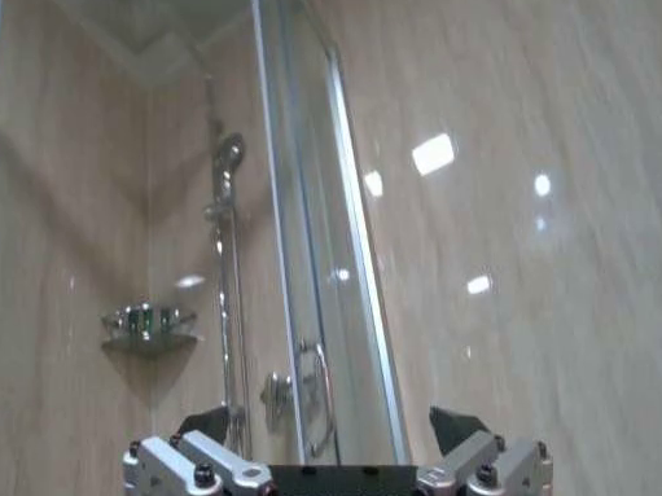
How far is pixel 223,271 from where the picture was taken?
About 1.40 metres.
How far is pixel 166,390 from where the picture was taken?
About 1.37 metres.
How far is pixel 508,219 from where the picture was taken?
About 1.08 metres.
How far is pixel 333,171 from where the picture was taken?
About 1.21 metres.
How far is pixel 122,33 from where the picture was taken?
About 1.30 metres.
How far is pixel 538,141 from where the picture was taken?
About 1.10 metres.
What distance separates pixel 386,172 from the camera?
About 1.25 metres.
How far apart, point to point, are pixel 166,390 and pixel 386,172?
About 0.90 metres.
